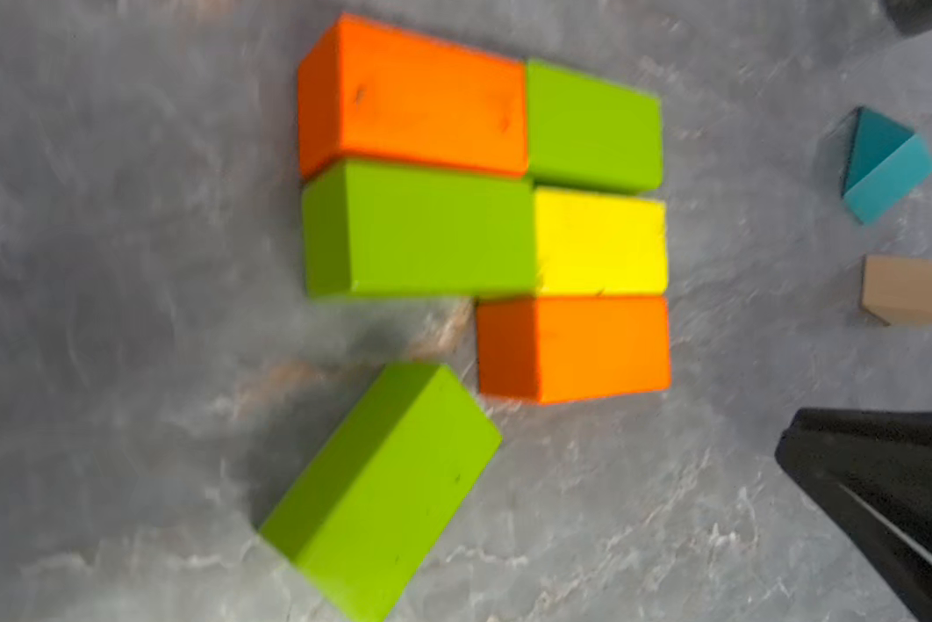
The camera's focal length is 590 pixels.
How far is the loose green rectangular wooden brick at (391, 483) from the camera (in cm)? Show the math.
True size ≈ 5.9 cm
Edge pixels: (313, 584), (466, 390)
Size in pixels = √((466 - 313)² + (584 - 390)²) = 247 px
Depth = focal length × true size / size in pixels = 590 × 5.9 / 247 = 14.1 cm
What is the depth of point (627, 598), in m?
0.231
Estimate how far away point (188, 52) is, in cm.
15.3
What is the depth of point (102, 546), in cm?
14.2
